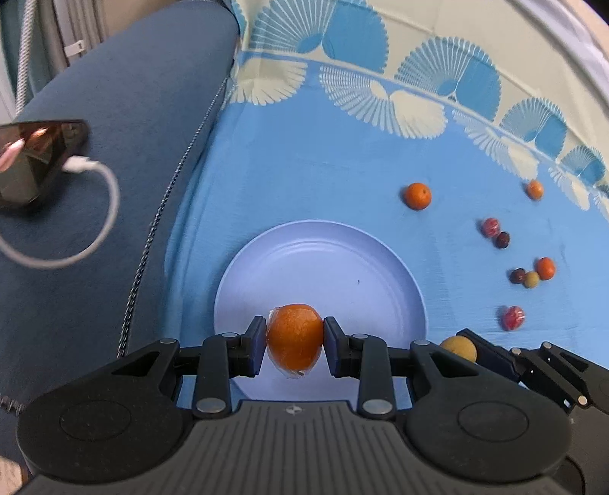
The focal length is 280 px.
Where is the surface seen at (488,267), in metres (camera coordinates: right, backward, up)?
(0.275, -0.336, -0.020)

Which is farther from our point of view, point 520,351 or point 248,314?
point 248,314

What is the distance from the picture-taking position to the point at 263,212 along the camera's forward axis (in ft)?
1.067

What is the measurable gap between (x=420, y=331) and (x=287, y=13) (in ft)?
1.806

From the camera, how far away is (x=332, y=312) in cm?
27.3

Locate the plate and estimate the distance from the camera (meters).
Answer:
(373, 267), 0.298 meters

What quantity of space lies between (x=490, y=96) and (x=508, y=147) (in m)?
0.129

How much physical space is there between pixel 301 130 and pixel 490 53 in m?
0.489

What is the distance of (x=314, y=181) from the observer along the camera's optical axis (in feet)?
1.195

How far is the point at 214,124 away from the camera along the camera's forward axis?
38.5cm

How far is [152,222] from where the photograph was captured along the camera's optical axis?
0.242 metres

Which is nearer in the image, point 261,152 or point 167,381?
point 167,381

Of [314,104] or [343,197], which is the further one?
[314,104]

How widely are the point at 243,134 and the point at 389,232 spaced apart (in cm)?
24.6

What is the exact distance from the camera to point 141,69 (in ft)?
0.714

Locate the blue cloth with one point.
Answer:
[324, 183]

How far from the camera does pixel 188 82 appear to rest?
0.904 feet

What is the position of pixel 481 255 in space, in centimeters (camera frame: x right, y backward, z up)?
(26.7, -34.4, -0.2)

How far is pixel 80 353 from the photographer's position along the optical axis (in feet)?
0.449
